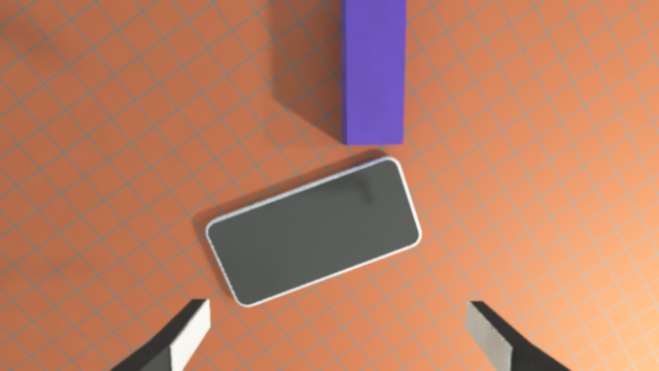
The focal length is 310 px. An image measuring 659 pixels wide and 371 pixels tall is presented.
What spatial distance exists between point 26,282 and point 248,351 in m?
0.179

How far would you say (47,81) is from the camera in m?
0.215

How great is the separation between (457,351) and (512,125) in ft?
0.648

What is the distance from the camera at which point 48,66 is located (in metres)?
0.213

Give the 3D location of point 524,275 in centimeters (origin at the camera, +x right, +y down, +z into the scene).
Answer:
(16.6, 7.7, 26.2)

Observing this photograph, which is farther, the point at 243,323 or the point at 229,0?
the point at 243,323

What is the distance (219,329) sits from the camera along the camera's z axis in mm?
252

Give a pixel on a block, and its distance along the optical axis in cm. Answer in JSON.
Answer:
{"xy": [373, 71], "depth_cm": 19.4}

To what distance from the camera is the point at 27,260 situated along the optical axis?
233 mm

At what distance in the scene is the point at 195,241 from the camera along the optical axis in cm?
23.9

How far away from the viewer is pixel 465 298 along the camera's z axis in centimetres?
26.2

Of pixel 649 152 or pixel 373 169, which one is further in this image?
pixel 649 152

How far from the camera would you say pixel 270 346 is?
0.258 meters

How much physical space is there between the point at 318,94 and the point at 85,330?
0.262 meters

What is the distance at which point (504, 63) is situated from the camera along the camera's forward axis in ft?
0.762

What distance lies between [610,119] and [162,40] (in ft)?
1.132

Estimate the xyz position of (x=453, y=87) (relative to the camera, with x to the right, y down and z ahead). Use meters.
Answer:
(0.094, -0.074, 0.233)

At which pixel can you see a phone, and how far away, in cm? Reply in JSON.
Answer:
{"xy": [315, 231], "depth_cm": 23.5}

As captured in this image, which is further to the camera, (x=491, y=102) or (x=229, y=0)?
(x=491, y=102)
